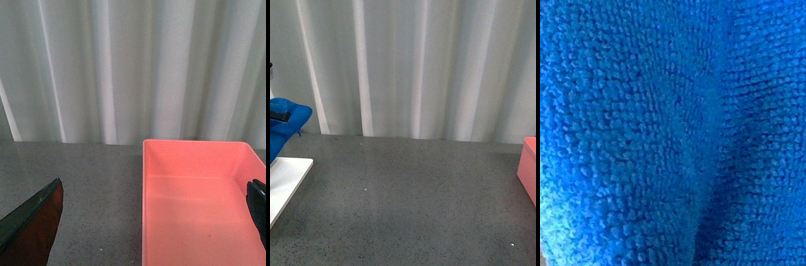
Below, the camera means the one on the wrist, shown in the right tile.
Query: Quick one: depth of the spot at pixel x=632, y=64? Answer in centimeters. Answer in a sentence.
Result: The estimated depth of the spot at pixel x=632, y=64 from the camera is 9 cm.
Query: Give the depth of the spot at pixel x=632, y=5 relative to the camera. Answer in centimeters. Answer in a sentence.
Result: The spot at pixel x=632, y=5 sits 10 cm from the camera.
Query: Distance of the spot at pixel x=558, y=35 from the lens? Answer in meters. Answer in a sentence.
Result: The spot at pixel x=558, y=35 has a depth from the camera of 0.09 m.
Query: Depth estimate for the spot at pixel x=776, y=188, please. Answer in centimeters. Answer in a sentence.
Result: The spot at pixel x=776, y=188 has a depth from the camera of 12 cm.
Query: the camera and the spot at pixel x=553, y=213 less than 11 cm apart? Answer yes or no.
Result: Yes.
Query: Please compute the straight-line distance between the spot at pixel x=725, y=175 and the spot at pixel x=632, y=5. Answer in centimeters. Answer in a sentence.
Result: The segment joining the spot at pixel x=725, y=175 and the spot at pixel x=632, y=5 has a length of 5 cm.
